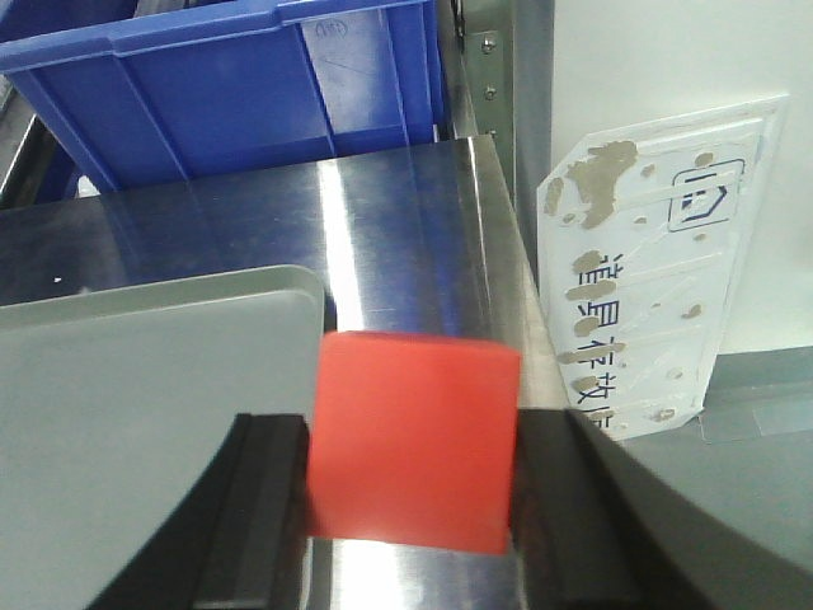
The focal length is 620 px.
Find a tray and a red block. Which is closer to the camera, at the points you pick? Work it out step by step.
Tray: pixel (154, 383), depth ≈ 38.3 cm
Red block: pixel (413, 439), depth ≈ 9.9 cm
Comparison: 9.9 < 38.3
Closer: red block
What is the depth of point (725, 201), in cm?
85.6
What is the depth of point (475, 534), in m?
0.097
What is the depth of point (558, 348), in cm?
100.8
